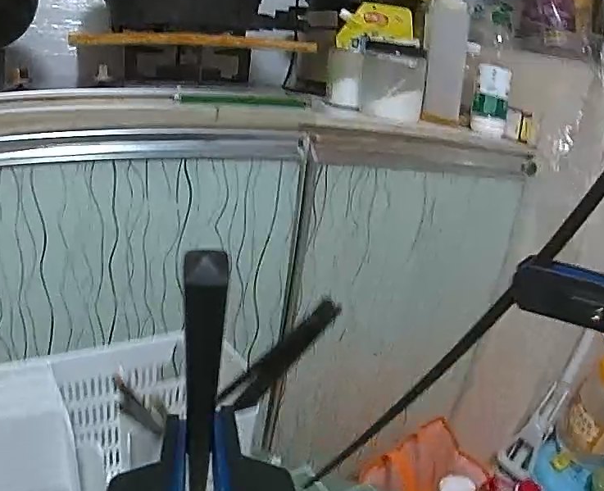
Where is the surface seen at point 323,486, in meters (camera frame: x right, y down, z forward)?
(0.030, 0.248, 0.486)

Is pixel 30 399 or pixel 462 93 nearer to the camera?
pixel 30 399

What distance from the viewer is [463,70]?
0.797 meters

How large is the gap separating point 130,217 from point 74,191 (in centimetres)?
7.9

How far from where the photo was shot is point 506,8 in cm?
92.6

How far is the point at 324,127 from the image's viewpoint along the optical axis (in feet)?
2.159

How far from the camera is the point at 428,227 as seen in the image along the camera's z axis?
0.781 metres

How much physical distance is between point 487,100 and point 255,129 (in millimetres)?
442

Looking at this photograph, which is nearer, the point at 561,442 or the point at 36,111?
the point at 36,111

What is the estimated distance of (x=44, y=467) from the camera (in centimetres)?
27.3

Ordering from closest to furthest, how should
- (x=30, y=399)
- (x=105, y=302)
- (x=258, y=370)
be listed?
(x=30, y=399) < (x=258, y=370) < (x=105, y=302)

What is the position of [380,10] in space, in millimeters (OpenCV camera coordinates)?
(173, -463, 917)

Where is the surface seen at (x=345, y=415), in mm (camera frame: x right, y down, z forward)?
(86, 302, 873)

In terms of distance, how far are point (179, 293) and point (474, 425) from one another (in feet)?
2.222

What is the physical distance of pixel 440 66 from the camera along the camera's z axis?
0.790 metres

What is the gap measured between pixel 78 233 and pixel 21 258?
0.267 ft

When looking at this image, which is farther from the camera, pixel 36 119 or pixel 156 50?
pixel 156 50

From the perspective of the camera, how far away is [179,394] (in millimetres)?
398

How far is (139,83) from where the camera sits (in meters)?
0.719

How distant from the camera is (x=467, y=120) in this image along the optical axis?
864mm

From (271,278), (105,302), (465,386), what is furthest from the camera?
(465,386)

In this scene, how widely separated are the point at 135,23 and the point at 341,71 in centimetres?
34.8

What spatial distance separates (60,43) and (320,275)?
78.5 centimetres
